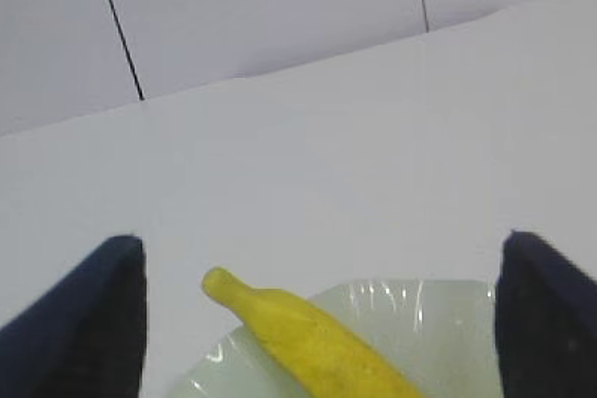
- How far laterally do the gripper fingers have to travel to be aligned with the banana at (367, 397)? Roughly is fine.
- Right by 1 inch.
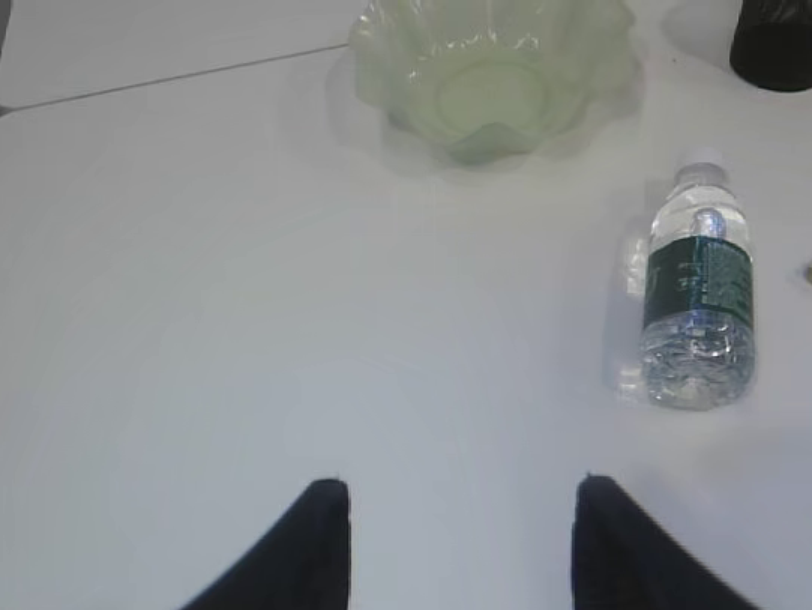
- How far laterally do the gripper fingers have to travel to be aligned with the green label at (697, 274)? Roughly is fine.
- Right by 5 inches.
